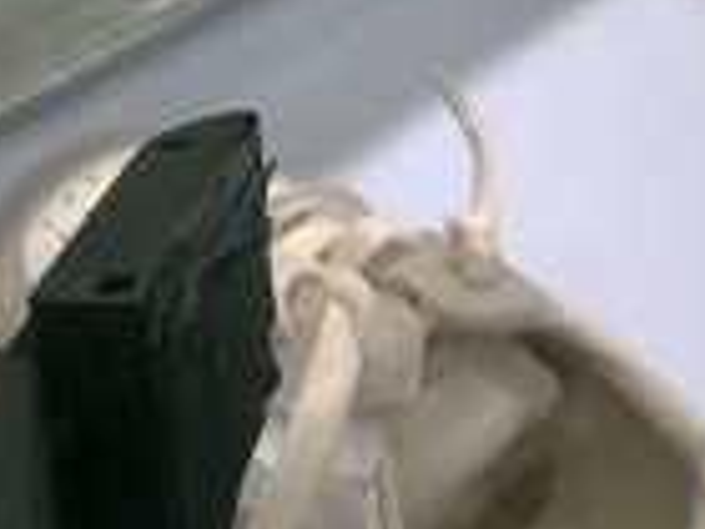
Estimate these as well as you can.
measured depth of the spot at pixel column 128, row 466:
81mm
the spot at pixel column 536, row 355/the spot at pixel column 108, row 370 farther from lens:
The spot at pixel column 536, row 355
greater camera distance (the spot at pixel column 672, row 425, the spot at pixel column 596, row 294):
The spot at pixel column 596, row 294
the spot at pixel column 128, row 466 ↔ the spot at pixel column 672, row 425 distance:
113mm
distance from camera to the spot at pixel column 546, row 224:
271mm
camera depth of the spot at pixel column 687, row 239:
275mm
